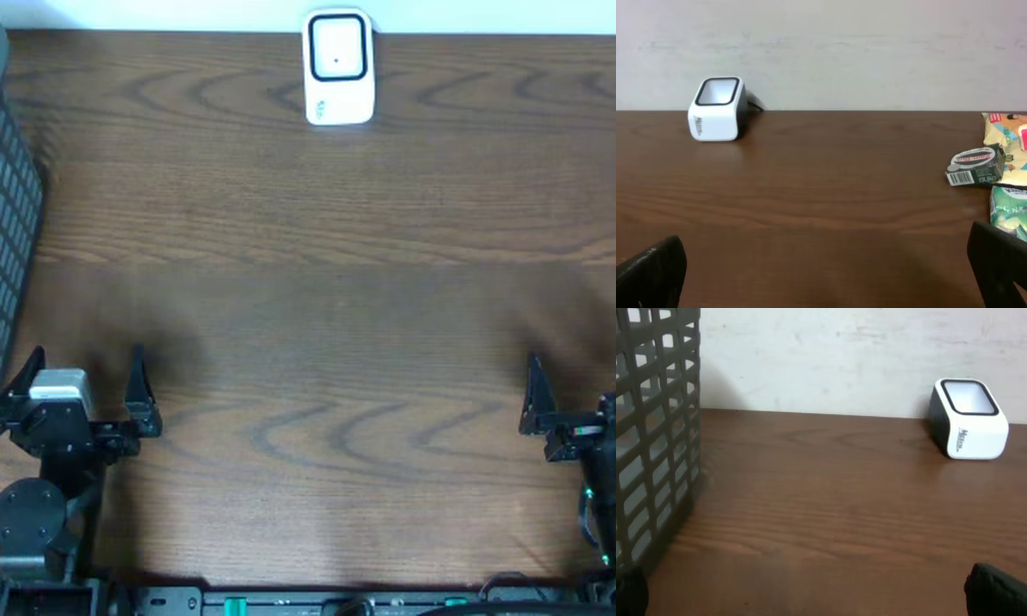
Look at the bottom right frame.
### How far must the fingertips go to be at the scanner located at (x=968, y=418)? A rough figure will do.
0.45 m

